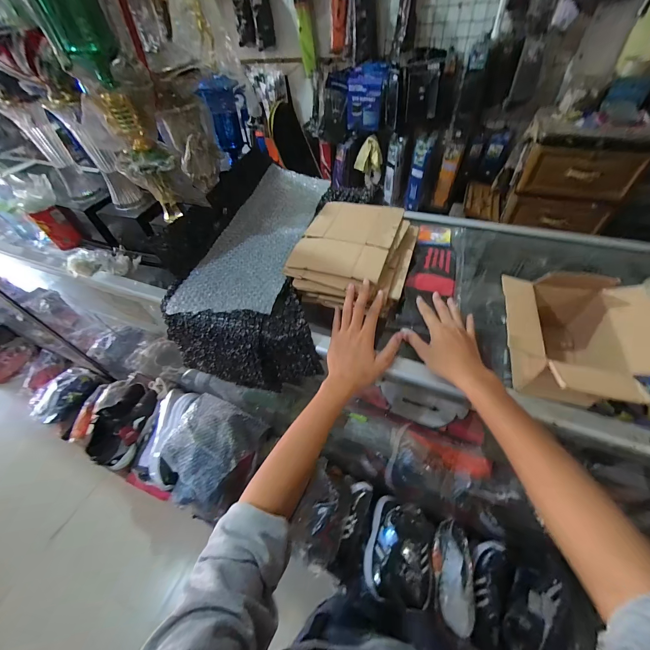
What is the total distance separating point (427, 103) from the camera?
1494mm

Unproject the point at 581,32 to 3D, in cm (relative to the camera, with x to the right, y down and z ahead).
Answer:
(109.3, -124.9, 120.8)

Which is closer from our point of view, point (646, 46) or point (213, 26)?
point (213, 26)

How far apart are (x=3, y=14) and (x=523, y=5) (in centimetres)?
179.5

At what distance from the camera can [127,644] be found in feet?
4.485

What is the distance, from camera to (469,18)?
131.6 centimetres

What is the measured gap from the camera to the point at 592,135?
110.0cm

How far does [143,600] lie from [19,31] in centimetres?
220.9

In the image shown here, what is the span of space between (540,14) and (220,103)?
151.5cm

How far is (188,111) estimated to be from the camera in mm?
472

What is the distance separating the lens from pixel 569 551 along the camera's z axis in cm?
26.1

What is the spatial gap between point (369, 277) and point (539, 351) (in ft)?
0.778

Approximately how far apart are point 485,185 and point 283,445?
6.336 feet

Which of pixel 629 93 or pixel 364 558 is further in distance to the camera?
pixel 629 93

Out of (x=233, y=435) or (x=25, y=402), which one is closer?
(x=233, y=435)

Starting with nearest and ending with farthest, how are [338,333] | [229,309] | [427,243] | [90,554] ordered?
1. [338,333]
2. [229,309]
3. [427,243]
4. [90,554]

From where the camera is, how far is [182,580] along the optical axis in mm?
1559

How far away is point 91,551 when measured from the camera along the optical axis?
4.561 feet

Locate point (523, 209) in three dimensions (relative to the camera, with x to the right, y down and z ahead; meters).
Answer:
(0.960, -0.558, 1.367)

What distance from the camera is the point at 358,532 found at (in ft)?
3.079

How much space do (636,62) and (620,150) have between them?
42.1 cm

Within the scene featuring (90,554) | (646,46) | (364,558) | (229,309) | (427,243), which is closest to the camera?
(229,309)

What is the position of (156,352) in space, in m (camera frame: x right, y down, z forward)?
(-0.684, 0.112, 1.147)
